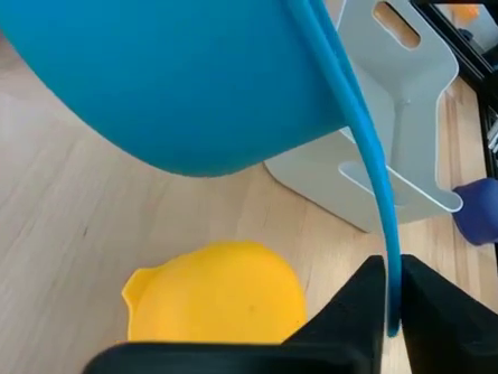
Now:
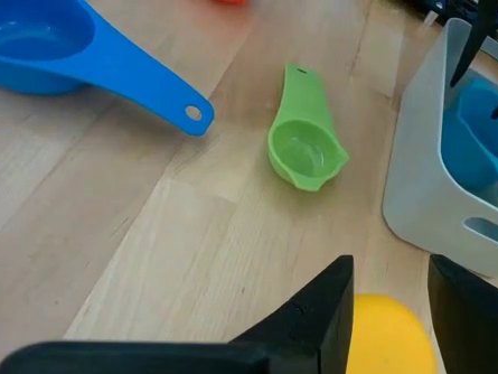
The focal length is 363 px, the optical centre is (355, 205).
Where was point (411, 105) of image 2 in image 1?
hidden
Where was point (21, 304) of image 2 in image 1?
out of view
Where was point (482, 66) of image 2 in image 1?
[389, 25]
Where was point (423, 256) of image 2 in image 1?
[307, 208]
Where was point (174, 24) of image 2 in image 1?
out of view
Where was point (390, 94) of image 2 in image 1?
hidden
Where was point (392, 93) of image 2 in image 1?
hidden
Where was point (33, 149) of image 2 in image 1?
out of view
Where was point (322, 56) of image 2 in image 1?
out of view
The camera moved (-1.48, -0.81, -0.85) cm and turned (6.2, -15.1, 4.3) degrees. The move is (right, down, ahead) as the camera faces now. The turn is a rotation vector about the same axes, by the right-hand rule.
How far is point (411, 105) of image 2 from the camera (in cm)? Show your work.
Match in image 1: hidden, so can't triangulate
Depth by eye ≈ 31.6 cm
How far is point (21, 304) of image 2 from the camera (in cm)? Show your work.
Match in image 1: out of view, so can't triangulate
Depth by eye ≈ 16.1 cm
